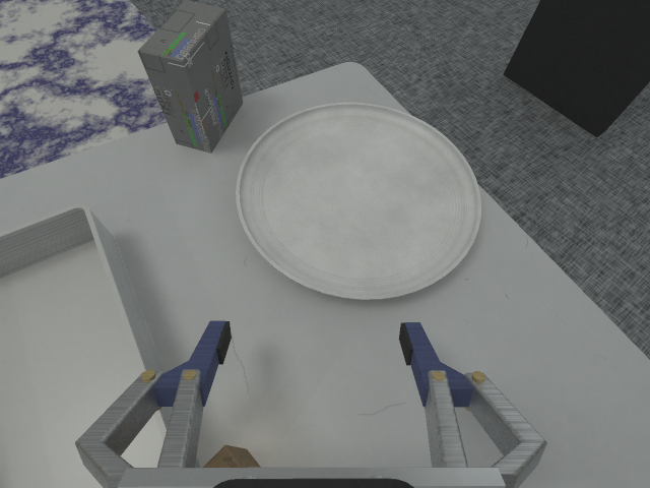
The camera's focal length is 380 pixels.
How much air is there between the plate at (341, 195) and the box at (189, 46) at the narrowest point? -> approx. 3.0 centimeters
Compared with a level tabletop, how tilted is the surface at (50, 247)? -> approx. 90 degrees
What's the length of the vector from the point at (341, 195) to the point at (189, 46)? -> approx. 12.8 centimeters
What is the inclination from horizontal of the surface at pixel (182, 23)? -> approx. 0 degrees
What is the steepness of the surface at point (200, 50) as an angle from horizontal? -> approx. 89 degrees
